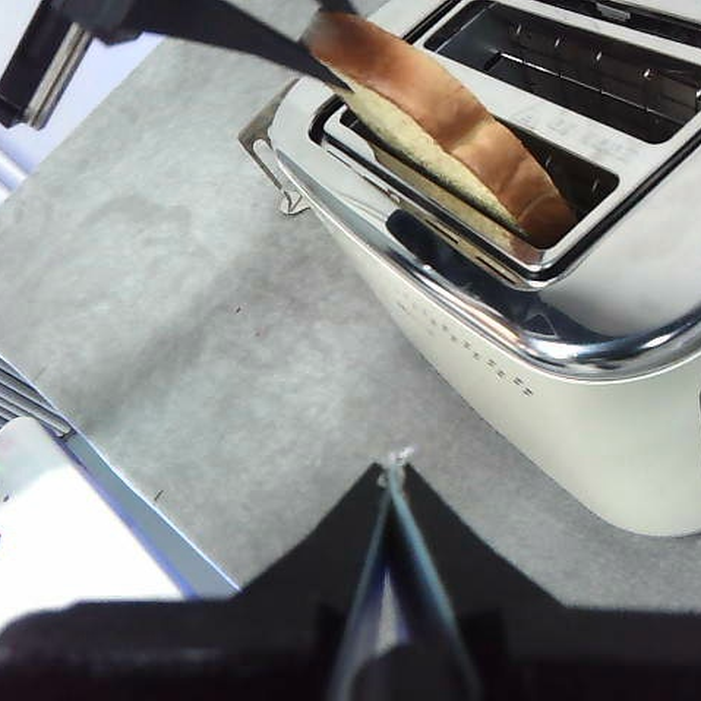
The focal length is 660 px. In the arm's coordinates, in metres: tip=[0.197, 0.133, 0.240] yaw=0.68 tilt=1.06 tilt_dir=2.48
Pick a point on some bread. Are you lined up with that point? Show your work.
Bread: pixel (435, 122)
Going straight down, the gripper lands at: (584, 690)
Gap right in the picture ~ 0.009 m, after correcting for the viewing angle (in raw pixels, the point is left of the landing spot)
Gap up in the picture ~ 0.119 m
Picture right, in the arm's axes = (cos(yaw), sin(yaw)) = (cos(0.68), sin(0.68)) = (0.778, 0.629)
Picture up, in the arm's axes = (-sin(yaw), cos(yaw)) = (-0.629, 0.778)
Move = gap right * picture right + gap up * picture up = 0.009 * (0.778, 0.629) + 0.119 * (-0.629, 0.778) = (-0.068, 0.098) m
Goal = tip + move = (0.197, 0.133) + (-0.068, 0.098) = (0.129, 0.231) m
Length of the move = sqrt((-0.068)**2 + 0.098**2) = 0.119 m
Lined up (within 0.02 m)? 0.119 >= 0.02, so no
